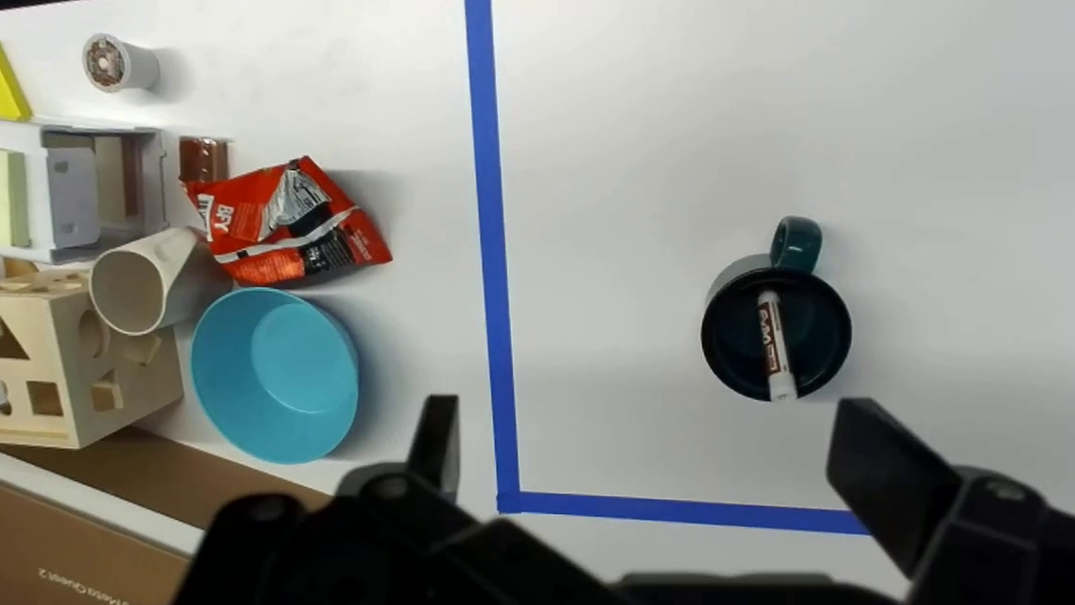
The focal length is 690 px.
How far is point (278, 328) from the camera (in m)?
0.717
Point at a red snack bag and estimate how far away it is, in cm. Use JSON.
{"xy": [290, 222], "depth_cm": 61.2}
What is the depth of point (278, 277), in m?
0.641
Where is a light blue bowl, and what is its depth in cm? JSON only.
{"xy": [303, 364], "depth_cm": 72.2}
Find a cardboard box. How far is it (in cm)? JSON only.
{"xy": [43, 559], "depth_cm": 69.7}
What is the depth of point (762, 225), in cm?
57.4
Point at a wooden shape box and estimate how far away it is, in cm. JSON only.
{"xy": [43, 360], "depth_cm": 65.2}
